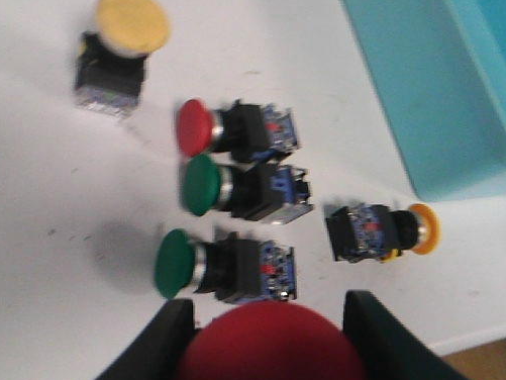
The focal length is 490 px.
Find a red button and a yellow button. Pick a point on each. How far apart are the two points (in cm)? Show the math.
Red button: pixel (194, 126), depth ≈ 29.3 cm
Yellow button: pixel (131, 20), depth ≈ 24.3 cm
Difference across the image ≈ 5.1 cm
Depth difference = 29.3 − 24.3 = 5.0 cm
Total distance = √(difference across the image² + depth difference²) = √(5.1² + 5.0²) = 7.1 cm
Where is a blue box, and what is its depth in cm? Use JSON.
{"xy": [484, 48], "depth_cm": 53.3}
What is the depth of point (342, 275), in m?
0.351
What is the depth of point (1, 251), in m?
0.243
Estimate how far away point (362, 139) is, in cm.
40.5
